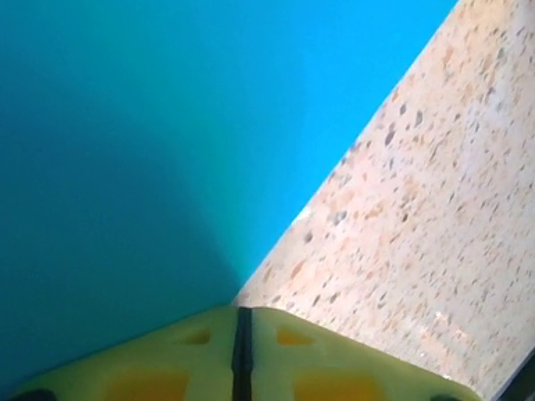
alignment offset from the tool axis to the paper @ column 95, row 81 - left by 2 cm / up by 5 cm
